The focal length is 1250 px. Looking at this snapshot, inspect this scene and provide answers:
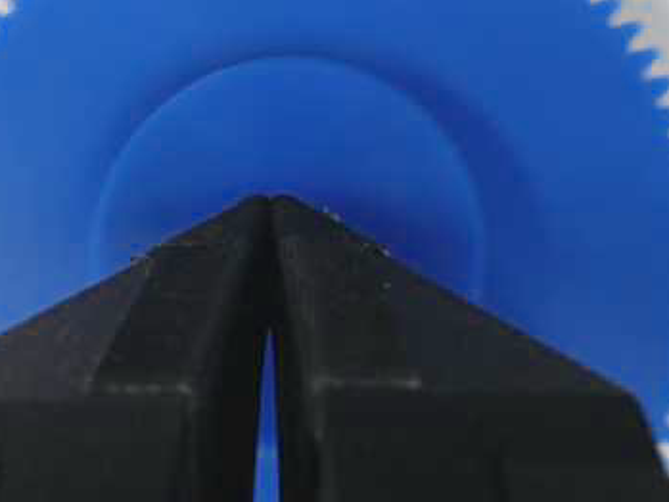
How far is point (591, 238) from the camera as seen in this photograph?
0.588 feet

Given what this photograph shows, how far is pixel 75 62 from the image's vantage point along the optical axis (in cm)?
17.6

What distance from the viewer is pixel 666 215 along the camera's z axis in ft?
0.584

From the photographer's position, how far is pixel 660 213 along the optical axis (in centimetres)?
17.8

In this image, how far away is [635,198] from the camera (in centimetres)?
17.9
